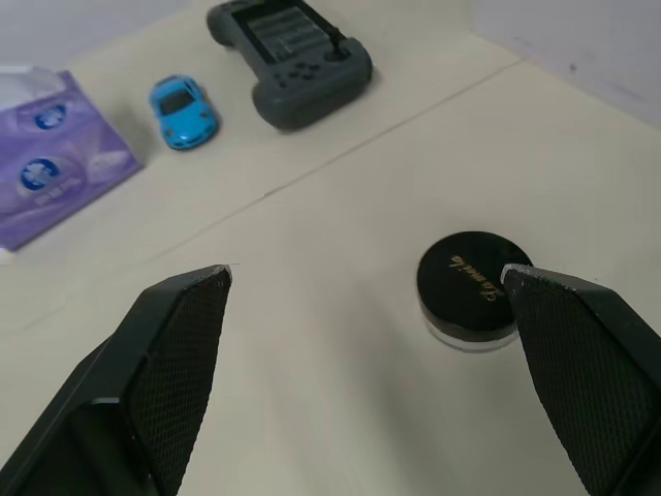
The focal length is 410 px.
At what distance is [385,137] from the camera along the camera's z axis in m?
0.281

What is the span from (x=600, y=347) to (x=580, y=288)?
0.49 inches

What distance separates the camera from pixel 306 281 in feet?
0.726

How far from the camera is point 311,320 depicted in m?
0.205

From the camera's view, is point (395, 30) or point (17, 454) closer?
point (17, 454)

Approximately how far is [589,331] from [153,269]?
250mm

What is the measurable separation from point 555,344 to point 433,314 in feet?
0.302

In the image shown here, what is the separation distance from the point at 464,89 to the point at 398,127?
58 millimetres

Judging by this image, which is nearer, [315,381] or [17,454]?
[17,454]

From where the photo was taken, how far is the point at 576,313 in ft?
0.238

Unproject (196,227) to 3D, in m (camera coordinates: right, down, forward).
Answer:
(-0.089, -0.012, 0.275)

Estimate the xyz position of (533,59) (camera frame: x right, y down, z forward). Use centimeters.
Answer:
(14.5, -13.1, 28.4)

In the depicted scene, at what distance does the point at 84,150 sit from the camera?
1.021 ft

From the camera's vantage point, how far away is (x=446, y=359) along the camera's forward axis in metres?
0.175

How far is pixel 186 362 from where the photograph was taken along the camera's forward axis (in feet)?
0.236

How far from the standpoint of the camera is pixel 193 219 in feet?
0.924

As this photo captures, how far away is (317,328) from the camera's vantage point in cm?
20.1

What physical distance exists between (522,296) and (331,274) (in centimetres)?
13.3

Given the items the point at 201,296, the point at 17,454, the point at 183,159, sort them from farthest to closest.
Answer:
the point at 183,159 > the point at 201,296 > the point at 17,454

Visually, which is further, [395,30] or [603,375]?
[395,30]

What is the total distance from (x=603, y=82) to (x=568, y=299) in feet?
0.770

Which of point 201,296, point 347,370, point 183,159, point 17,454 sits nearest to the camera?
point 17,454

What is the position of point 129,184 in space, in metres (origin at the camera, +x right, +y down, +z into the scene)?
(-0.161, -0.049, 0.328)
